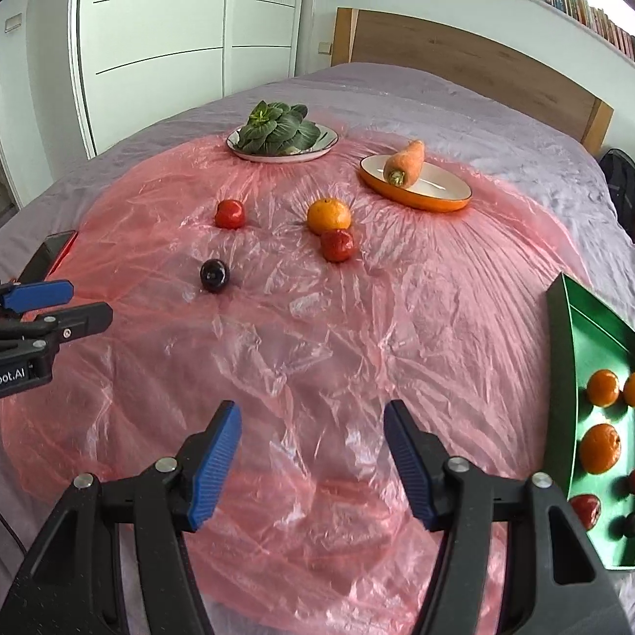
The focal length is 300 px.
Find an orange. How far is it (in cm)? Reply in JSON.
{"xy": [328, 215], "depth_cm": 28.4}
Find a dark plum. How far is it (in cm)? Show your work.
Pixel: (214, 275)
Edges: (211, 258), (219, 292)
Apparent span = √((219 − 211)² + (292 − 258)²) = 35 px
Physical span ≈ 2.9 cm
Distance from the camera = focal length × physical span / apparent span = 300 × 2.9 / 35 = 24.9 cm
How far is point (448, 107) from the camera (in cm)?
82.7
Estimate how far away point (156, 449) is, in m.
0.159
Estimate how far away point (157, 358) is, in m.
0.196
